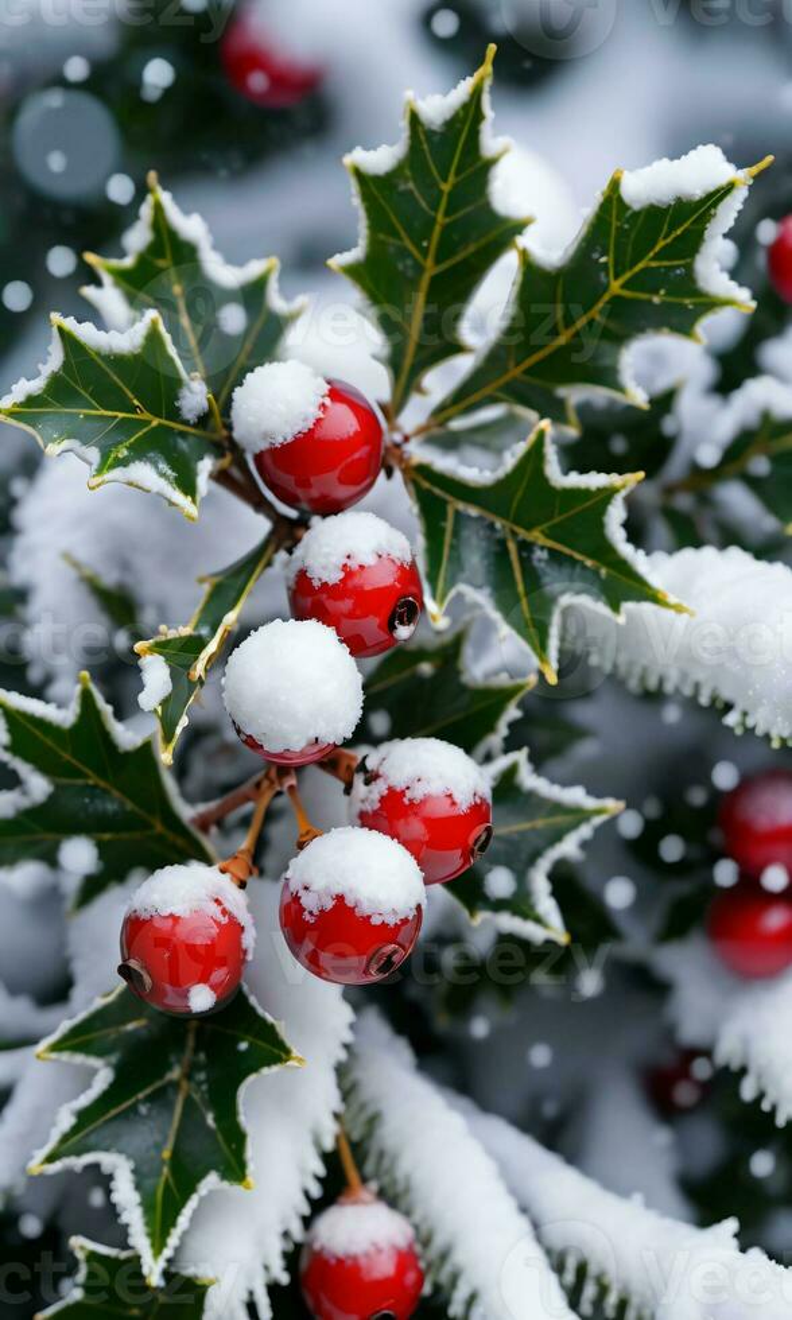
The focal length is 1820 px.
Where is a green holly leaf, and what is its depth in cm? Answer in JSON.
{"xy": [427, 226], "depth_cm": 12.8}
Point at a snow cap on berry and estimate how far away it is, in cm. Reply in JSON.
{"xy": [292, 686], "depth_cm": 11.2}
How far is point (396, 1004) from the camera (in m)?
0.158
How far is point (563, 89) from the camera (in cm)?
16.2
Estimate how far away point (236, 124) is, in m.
0.158
